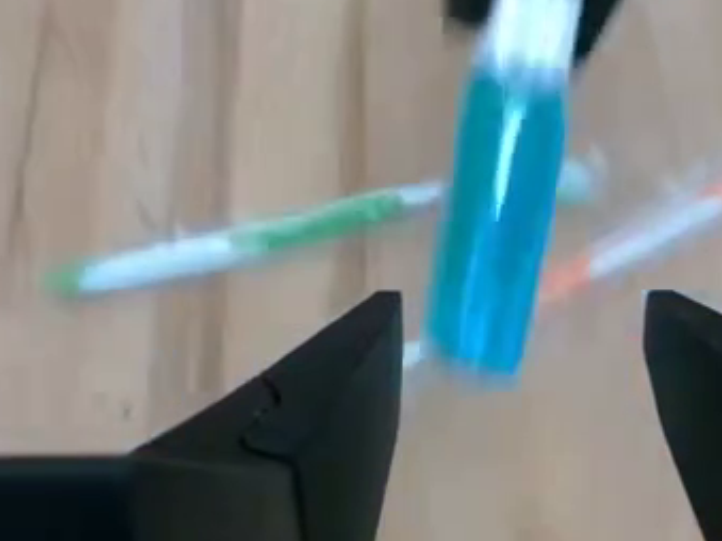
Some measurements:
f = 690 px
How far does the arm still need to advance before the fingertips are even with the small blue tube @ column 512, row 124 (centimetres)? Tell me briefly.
4.6 cm more.
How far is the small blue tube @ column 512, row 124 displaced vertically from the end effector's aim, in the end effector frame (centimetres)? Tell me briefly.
Move 1.9 cm up.
